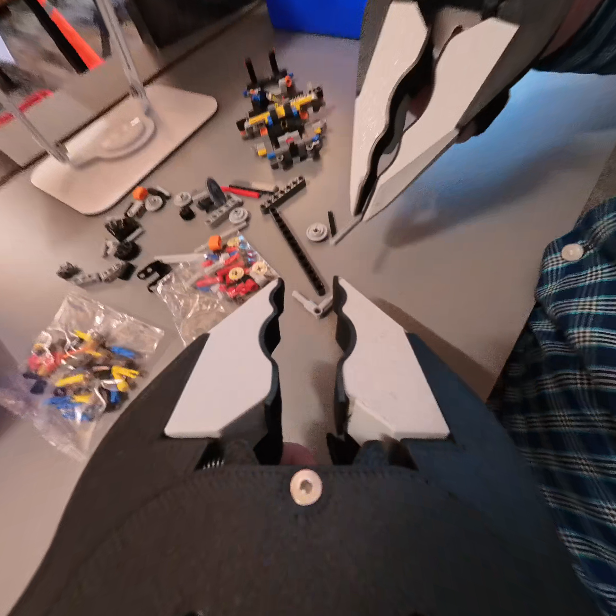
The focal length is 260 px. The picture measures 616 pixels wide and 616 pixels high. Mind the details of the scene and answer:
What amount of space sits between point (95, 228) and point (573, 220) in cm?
44.3

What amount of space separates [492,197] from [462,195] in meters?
0.023

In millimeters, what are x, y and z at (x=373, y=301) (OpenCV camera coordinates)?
(50, -5, 196)

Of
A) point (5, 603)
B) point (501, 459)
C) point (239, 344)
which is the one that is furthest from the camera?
point (5, 603)

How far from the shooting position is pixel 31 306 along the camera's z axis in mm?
246

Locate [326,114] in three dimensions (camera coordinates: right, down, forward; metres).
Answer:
(0.022, -0.230, 0.306)

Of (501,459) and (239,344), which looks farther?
(239,344)

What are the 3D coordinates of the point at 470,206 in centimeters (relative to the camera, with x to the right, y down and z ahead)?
(13.8, -8.6, 21.9)

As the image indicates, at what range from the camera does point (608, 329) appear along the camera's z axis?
4.66 inches

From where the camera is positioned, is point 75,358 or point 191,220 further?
point 191,220

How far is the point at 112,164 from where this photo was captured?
32.3 centimetres

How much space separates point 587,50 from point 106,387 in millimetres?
395

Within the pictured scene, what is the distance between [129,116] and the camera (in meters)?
0.362

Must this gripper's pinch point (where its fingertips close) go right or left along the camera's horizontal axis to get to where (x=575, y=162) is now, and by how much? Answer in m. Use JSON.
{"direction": "right", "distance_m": 0.229}

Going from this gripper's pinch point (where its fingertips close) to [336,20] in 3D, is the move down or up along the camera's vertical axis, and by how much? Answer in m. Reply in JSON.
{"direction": "up", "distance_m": 0.391}

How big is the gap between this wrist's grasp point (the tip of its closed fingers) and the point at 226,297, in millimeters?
89

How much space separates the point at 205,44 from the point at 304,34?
17.8cm

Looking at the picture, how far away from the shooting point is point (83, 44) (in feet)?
6.685

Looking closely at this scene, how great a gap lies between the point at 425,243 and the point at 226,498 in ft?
0.709

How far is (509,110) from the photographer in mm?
261

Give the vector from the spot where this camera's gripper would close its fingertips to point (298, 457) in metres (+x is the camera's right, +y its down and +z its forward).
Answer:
(-0.006, 0.107, 0.007)

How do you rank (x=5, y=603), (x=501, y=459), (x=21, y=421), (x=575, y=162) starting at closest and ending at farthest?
1. (x=501, y=459)
2. (x=5, y=603)
3. (x=21, y=421)
4. (x=575, y=162)

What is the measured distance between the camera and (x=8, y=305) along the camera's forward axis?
25.1 cm

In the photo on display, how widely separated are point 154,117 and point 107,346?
33.4 centimetres

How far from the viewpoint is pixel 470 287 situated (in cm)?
18.9

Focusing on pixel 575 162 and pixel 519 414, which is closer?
pixel 519 414

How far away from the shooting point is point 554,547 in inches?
1.78
